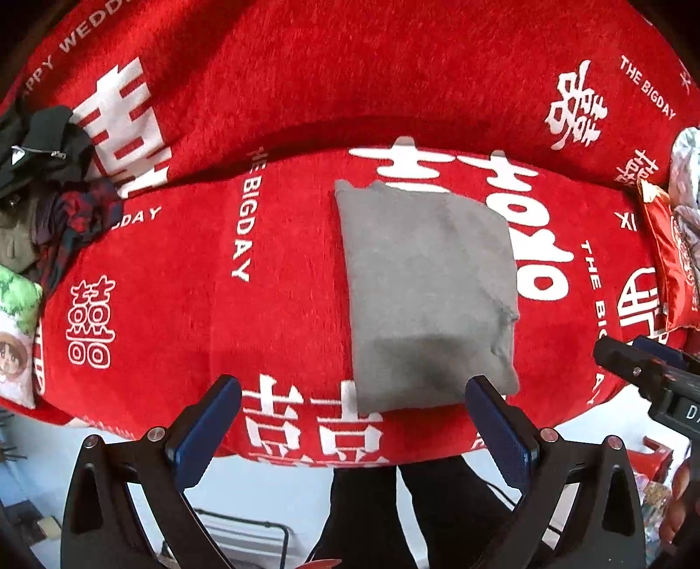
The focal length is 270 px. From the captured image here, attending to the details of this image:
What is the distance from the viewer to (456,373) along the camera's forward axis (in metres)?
0.295

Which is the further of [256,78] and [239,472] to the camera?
[239,472]

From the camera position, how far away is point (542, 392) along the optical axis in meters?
0.326

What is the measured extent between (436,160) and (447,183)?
0.054m

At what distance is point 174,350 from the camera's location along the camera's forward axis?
0.351m

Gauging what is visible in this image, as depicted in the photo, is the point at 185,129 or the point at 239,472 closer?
the point at 185,129

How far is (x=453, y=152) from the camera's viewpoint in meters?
0.427

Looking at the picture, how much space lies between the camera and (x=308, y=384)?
33.5 cm

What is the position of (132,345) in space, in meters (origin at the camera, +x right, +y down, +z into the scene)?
(-0.367, 0.080, 0.341)

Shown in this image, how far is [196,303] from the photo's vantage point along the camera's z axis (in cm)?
37.6

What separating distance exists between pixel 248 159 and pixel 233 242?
157 millimetres

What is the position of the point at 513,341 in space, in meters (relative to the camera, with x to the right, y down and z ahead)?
(0.223, 0.059, 0.316)

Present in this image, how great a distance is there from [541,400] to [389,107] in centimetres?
51.3

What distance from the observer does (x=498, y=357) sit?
30.4cm

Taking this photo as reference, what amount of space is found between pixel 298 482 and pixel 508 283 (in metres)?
0.902

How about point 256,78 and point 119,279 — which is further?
point 119,279

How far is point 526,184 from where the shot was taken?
41.2 centimetres
